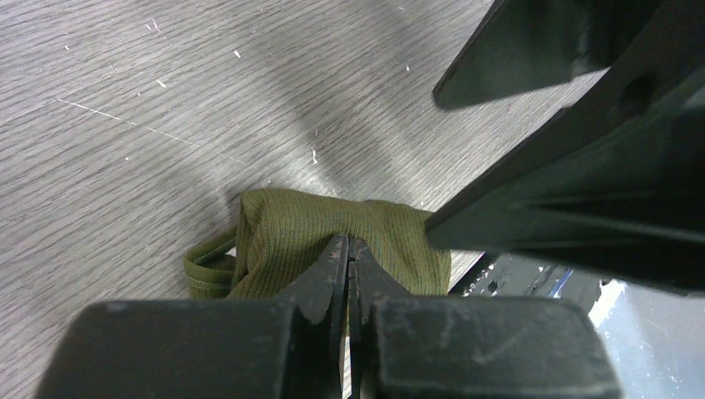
What's the depth of the spot at column 357, row 262 in this frame? Reply in plain English.
=> The spot at column 357, row 262 is at a depth of 10.9 centimeters.
depth of the spot at column 512, row 145 relative to the spot at column 189, row 221, how much more
Reply in plain English.
=> Compared with the spot at column 189, row 221, the spot at column 512, row 145 is farther from the lens by 9.9 centimeters.
Any idea how far the spot at column 495, row 280 is from the spot at column 357, row 262? Reply in plain English.
=> The vector from the spot at column 495, row 280 to the spot at column 357, row 262 has a length of 16.7 centimeters.
For this image, is the camera closer to the spot at column 495, row 280 or not, when compared with the spot at column 663, row 147?
=> no
Give me the depth of the spot at column 302, row 157. Reply in plain English.
=> Relative to the camera, the spot at column 302, row 157 sits at a depth of 17.4 centimeters.
